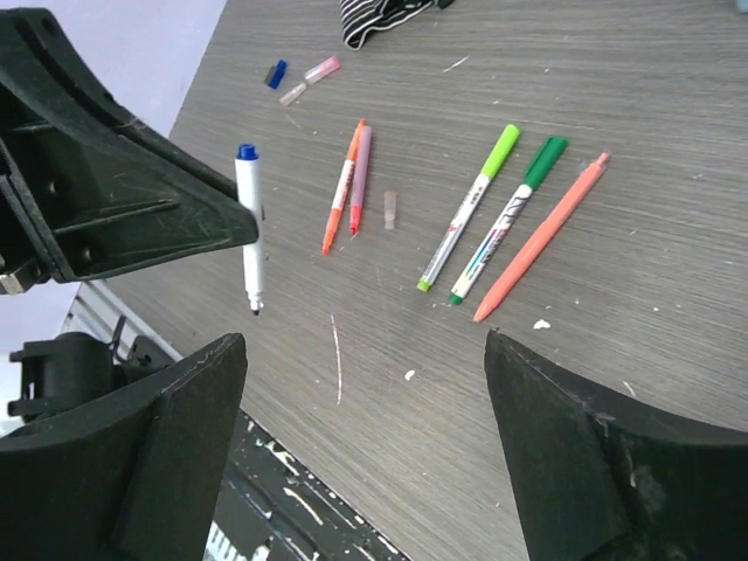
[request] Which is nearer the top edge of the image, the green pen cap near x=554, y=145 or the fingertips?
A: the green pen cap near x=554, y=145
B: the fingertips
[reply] A: the green pen cap near x=554, y=145
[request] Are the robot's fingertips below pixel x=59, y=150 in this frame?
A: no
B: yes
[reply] B: yes
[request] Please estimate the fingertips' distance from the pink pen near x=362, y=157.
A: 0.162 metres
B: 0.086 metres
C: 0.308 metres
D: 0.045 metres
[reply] C: 0.308 metres
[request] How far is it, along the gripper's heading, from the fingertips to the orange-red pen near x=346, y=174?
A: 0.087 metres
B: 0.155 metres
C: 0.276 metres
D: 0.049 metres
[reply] C: 0.276 metres
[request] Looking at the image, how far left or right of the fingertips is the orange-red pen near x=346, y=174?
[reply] Left by 0.018 metres.
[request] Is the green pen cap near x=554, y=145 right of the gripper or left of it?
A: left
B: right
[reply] B: right
